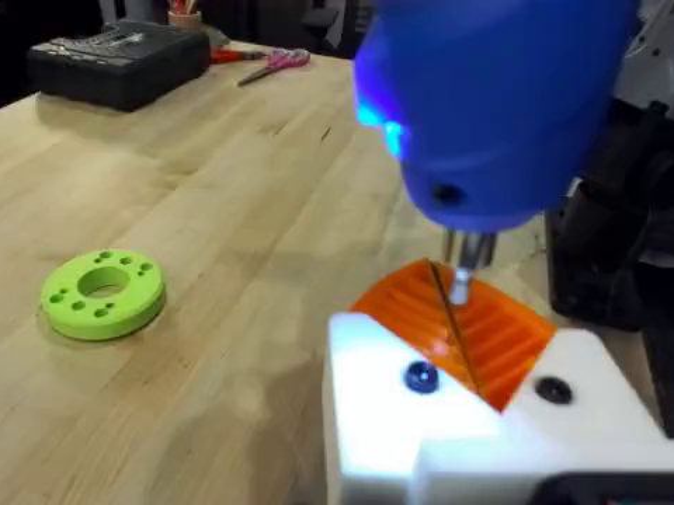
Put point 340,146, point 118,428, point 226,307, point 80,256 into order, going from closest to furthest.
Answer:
point 118,428 < point 226,307 < point 80,256 < point 340,146

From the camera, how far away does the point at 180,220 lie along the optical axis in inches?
19.39

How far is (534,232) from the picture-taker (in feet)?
1.755

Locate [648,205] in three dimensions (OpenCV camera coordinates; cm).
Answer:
(24.4, -3.7, 41.8)

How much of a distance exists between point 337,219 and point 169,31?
499mm

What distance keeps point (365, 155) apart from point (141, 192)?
0.275 metres

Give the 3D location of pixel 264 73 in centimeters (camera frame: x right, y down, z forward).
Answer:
(-12.1, -29.9, 85.2)

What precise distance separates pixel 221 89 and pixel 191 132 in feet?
0.542

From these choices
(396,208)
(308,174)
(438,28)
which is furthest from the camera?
(308,174)

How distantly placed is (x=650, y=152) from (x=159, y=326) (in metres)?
0.395

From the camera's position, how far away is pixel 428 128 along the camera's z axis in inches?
3.69

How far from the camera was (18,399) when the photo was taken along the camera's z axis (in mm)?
316

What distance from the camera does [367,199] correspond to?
1.828 feet

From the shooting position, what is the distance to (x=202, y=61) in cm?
82.6

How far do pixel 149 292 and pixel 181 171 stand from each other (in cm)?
23.2

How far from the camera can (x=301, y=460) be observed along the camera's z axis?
12.01 inches

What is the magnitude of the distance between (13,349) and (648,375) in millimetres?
457

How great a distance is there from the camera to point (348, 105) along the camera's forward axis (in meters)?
0.771

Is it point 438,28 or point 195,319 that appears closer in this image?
point 438,28

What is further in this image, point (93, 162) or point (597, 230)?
point (93, 162)

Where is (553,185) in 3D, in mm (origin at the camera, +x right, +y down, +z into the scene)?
(42, -13, 103)

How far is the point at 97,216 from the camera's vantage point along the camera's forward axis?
19.12 inches

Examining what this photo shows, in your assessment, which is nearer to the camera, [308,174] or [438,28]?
[438,28]
